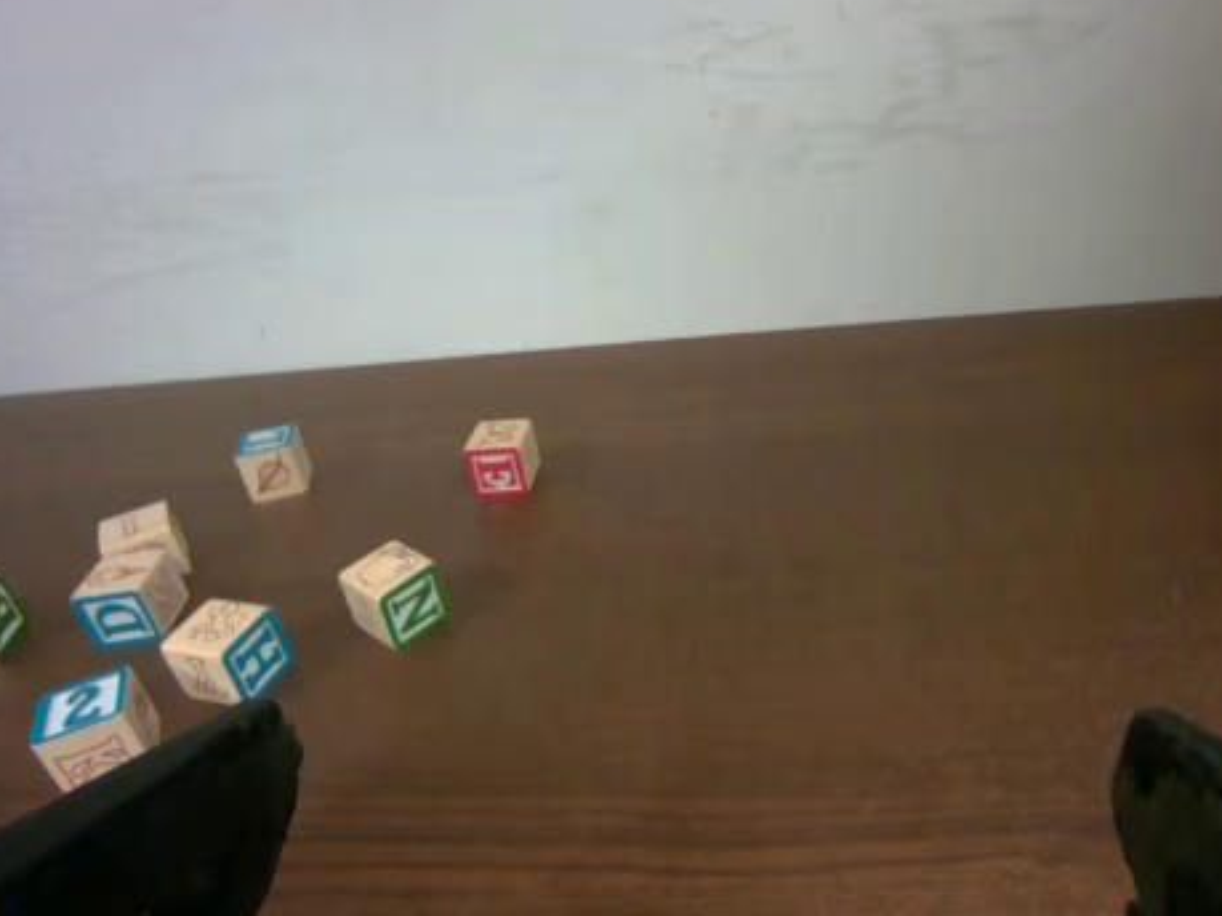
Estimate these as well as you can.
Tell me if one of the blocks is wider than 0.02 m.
yes
